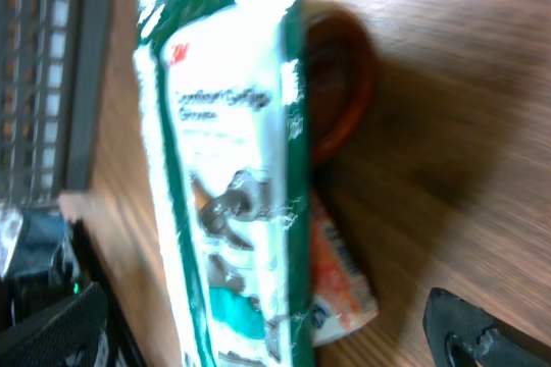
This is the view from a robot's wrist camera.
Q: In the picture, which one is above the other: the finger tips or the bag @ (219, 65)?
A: In the picture, the bag @ (219, 65) is above the finger tips.
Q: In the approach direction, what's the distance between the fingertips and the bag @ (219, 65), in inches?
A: The bag @ (219, 65) is 1.8 inches ahead.
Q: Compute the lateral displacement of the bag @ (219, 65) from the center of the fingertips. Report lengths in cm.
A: 1.6 centimeters left, approximately.
